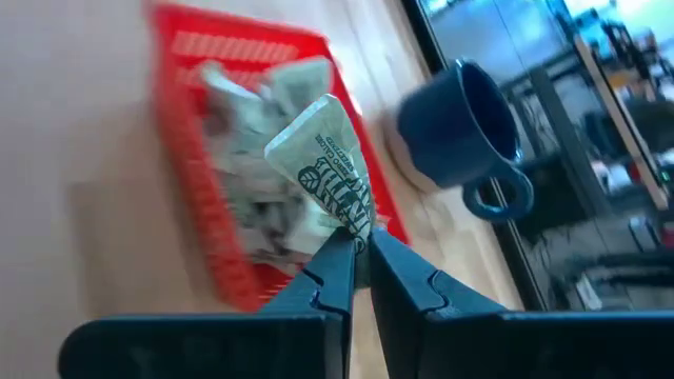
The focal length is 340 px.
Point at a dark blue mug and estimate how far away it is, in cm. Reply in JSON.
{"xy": [453, 138], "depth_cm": 28.0}
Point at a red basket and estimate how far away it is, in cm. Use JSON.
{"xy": [200, 35], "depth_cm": 17.2}
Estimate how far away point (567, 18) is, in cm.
309.0
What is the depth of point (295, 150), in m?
0.108
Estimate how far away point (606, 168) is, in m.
2.435
